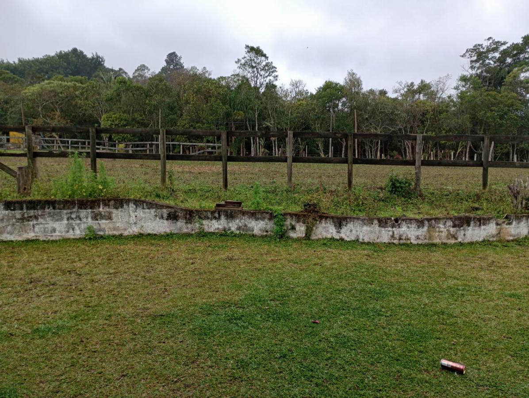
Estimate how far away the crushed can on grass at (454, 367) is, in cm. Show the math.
Edge pixels: (440, 362), (465, 370)
Real size ≈ 19.5 cm
Size in pixels = sqrt((465 - 440)^2 + (370 - 362)^2) = 26 px
Focal length ≈ 410 px
Depth = focal length * real size / size in pixels = 410 * 19.5 / 26 = 307.5 cm
